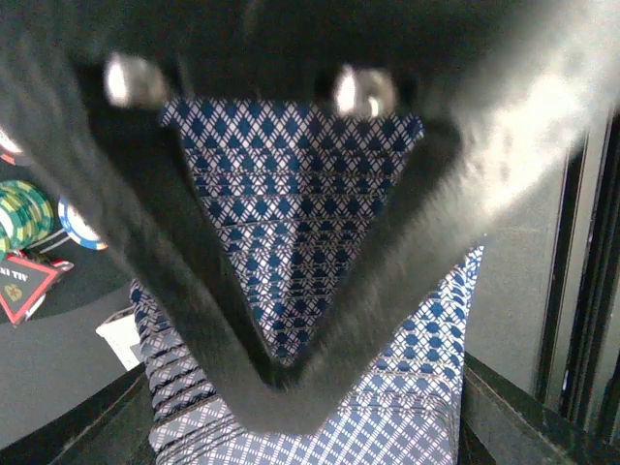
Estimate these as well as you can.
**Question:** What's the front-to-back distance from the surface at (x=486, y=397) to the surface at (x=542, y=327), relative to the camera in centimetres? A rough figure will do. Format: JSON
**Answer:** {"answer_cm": 16}

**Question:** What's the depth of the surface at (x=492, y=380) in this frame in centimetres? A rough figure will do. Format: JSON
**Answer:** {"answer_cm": 7}

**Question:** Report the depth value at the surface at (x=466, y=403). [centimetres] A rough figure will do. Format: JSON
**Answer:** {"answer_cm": 7}

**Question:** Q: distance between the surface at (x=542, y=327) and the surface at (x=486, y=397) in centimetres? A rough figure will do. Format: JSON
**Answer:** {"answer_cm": 19}

